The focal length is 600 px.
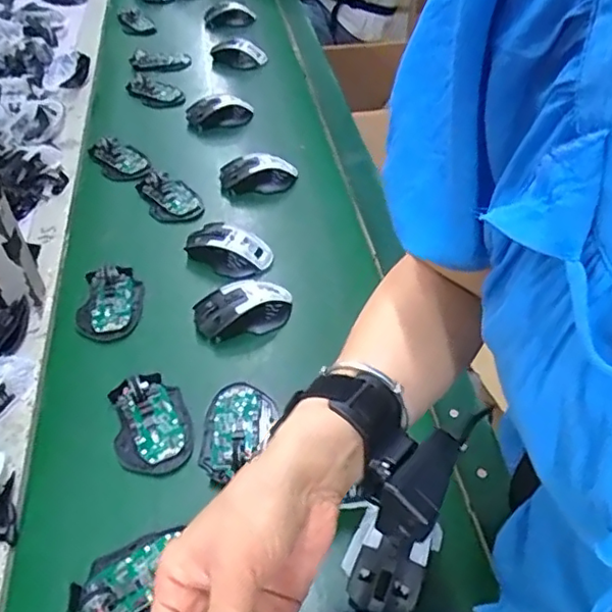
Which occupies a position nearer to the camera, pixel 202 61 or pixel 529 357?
pixel 529 357

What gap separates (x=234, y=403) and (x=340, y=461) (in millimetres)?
306

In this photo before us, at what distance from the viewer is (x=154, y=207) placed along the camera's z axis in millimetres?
867

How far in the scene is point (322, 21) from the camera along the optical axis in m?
1.633

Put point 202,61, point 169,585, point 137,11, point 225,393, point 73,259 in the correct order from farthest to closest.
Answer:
point 137,11, point 202,61, point 73,259, point 225,393, point 169,585

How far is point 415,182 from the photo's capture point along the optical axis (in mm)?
306

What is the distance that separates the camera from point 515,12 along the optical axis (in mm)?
223

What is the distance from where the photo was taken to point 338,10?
1660mm

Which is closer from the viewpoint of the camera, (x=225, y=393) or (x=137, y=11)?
(x=225, y=393)

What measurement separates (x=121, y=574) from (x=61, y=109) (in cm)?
79.3

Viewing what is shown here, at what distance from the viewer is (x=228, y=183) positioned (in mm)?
881

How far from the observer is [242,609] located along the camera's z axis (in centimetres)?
25.8

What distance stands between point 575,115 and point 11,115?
3.183 ft

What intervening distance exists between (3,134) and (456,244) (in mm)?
817

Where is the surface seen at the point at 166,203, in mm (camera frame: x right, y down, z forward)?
(-198, -146, 852)

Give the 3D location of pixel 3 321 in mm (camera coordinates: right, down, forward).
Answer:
(-348, 18, 690)

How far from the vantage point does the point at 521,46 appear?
0.716ft

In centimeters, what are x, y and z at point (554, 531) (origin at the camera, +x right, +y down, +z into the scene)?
(16.7, 15.2, 40.4)

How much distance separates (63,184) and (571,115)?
824 millimetres

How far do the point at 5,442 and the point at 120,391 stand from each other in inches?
4.64

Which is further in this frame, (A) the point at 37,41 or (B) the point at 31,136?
(A) the point at 37,41

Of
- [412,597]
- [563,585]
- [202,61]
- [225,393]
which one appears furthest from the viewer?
[202,61]

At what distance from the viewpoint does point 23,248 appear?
26.76 inches
